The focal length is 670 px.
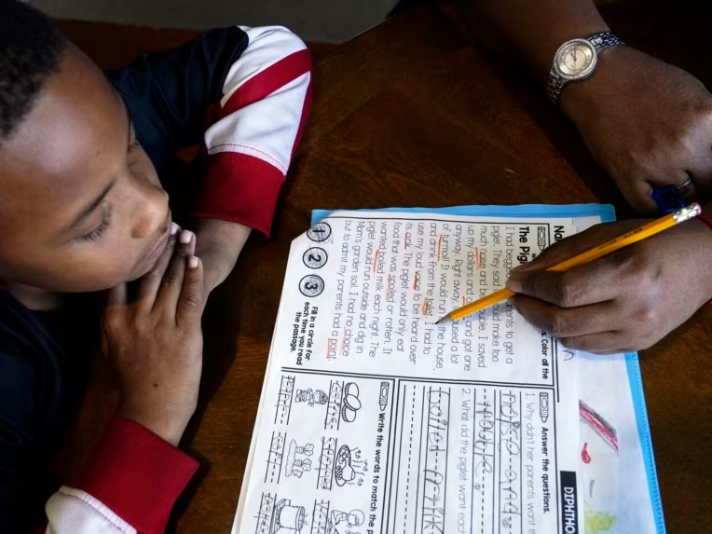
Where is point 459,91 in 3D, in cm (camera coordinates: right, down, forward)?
(11, -19, 72)

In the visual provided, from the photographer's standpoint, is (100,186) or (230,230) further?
(230,230)

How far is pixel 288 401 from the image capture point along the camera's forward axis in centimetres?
58

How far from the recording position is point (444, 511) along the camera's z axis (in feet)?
1.69

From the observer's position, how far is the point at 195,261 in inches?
24.3

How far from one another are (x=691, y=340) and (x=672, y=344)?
0.05ft

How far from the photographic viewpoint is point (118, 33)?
5.40ft

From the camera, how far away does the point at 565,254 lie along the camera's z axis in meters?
0.58

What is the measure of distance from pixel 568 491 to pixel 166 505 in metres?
0.31

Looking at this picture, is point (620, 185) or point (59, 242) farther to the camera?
point (620, 185)

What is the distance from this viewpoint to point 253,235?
0.68m

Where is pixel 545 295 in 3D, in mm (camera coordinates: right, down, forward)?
(159, 24, 571)

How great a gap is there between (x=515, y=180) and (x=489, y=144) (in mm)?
48

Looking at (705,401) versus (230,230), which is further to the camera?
(230,230)

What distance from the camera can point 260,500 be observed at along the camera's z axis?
0.53m

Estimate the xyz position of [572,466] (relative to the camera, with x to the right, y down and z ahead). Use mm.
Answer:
(167, 154, 525)

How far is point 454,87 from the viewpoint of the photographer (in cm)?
72

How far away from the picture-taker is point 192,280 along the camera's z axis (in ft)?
2.03

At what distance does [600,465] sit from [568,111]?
35 centimetres

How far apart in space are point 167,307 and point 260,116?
0.23 meters

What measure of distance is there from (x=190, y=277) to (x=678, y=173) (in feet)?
1.49
